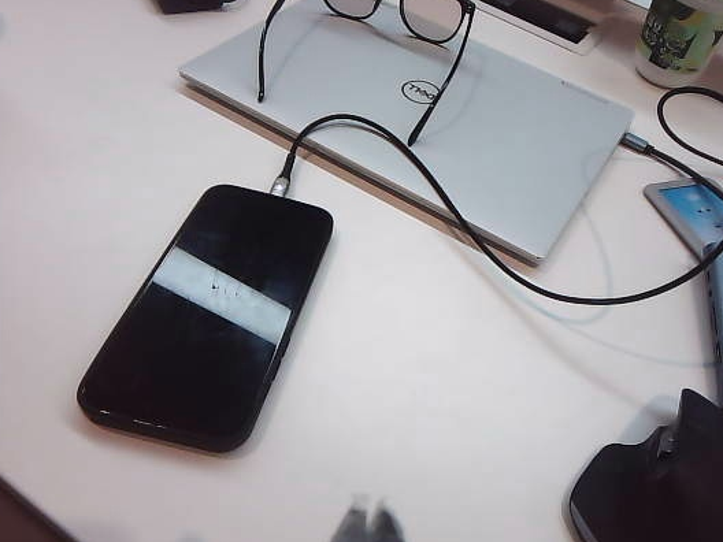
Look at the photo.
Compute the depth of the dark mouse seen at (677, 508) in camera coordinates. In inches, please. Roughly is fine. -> 10in
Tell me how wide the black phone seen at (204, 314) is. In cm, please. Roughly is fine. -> 8cm
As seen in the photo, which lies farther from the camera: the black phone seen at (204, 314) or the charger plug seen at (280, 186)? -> the charger plug
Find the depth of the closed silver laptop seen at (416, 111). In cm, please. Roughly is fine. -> 47cm
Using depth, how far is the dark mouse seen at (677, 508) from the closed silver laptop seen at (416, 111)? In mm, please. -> 322mm
